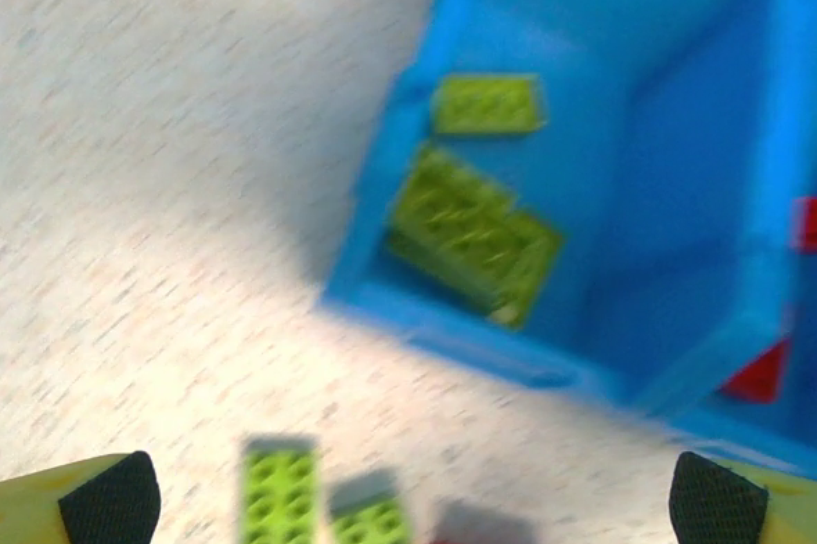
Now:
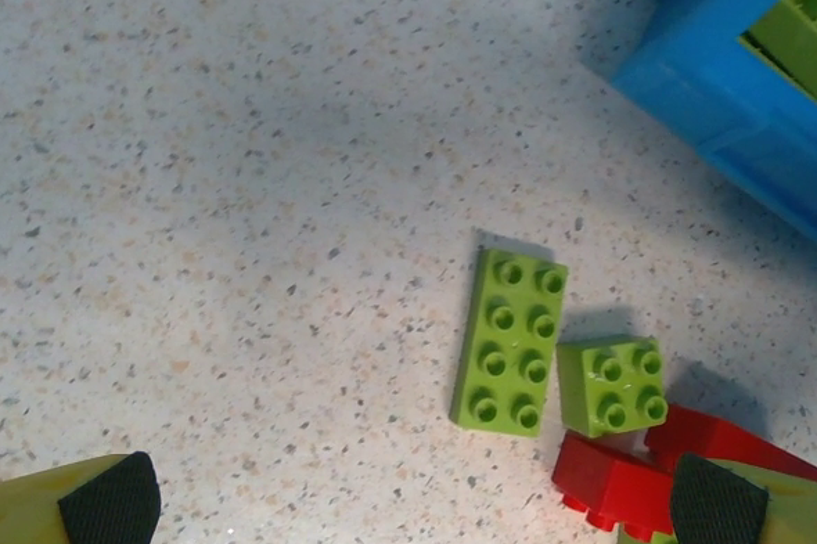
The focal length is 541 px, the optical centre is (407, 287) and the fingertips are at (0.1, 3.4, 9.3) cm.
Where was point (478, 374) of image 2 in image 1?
out of view
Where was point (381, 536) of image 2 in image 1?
out of view
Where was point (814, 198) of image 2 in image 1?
[495, 362]
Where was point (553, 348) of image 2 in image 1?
[319, 519]
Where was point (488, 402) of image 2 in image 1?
out of view
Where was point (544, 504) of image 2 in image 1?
out of view
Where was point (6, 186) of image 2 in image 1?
out of view
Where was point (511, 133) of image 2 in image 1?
[262, 351]
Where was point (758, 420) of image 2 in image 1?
[525, 538]
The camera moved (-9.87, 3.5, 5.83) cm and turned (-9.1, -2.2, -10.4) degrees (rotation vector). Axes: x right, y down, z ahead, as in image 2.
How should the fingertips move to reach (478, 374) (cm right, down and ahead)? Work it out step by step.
Match in image 1: out of view, so can't triangulate
Depth ≈ 18.7 cm
Right of the camera = (x - centre x) × depth / focal length = (478 - 407) × 18.7 / 541 = 2.5 cm
Down from the camera = (y - centre y) × depth / focal length = (374 - 287) × 18.7 / 541 = 3.0 cm
From the fingertips = (right, down, depth) - fingertips = (2.5, 3.0, 18.7) - (0.1, 3.4, 9.3) = (2.4, -0.4, 9.4) cm
Between the fingers? no
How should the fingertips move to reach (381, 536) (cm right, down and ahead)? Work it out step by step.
Match in image 1: out of view, so can't triangulate
Depth ≈ 18.8 cm
Right of the camera = (x - centre x) × depth / focal length = (381 - 407) × 18.8 / 541 = -0.9 cm
Down from the camera = (y - centre y) × depth / focal length = (536 - 287) × 18.8 / 541 = 8.7 cm
From the fingertips = (right, down, depth) - fingertips = (-0.9, 8.7, 18.8) - (0.1, 3.4, 9.3) = (-1.0, 5.3, 9.5) cm
Between the fingers? no
